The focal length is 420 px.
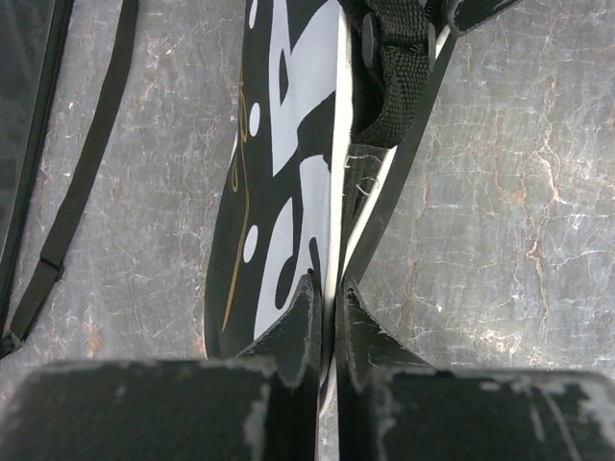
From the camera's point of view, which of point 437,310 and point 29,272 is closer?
point 437,310

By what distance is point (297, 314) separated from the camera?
104 millimetres

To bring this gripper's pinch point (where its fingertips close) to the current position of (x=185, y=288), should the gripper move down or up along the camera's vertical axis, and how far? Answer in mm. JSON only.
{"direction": "down", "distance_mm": 30}

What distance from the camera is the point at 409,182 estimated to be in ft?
1.056

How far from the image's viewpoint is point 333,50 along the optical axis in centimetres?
12.0

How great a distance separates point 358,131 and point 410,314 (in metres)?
0.234

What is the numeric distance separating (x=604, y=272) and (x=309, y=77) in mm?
287

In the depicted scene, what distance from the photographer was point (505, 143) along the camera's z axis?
0.308 m

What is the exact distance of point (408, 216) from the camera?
32.3cm

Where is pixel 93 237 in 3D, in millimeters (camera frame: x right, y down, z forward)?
(-185, 6, 372)

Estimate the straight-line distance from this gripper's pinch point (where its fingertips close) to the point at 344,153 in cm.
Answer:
5.0

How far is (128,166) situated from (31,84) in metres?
0.105

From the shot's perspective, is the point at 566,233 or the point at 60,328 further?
the point at 60,328

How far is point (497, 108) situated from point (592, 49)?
80mm

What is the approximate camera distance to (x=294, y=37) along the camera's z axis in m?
0.157

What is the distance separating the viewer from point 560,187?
302mm

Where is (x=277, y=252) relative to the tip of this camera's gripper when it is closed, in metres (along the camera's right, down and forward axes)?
(-0.021, -0.010, 0.030)

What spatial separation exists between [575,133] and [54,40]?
42.8 centimetres

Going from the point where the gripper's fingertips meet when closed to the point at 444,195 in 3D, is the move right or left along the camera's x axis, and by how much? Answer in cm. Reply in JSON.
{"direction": "right", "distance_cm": 9.8}

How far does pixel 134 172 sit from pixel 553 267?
349 mm

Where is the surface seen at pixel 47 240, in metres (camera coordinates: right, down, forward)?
(-0.224, 0.009, 0.373)

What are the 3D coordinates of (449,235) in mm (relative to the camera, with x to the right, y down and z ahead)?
(111, 4, 318)

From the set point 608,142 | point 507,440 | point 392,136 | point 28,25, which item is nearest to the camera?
point 507,440

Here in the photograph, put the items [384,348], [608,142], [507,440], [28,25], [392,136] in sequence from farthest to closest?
[28,25] > [608,142] > [392,136] > [384,348] > [507,440]

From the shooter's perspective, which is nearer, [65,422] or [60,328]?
[65,422]

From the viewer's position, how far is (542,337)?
12.14 inches

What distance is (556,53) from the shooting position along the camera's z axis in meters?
0.298
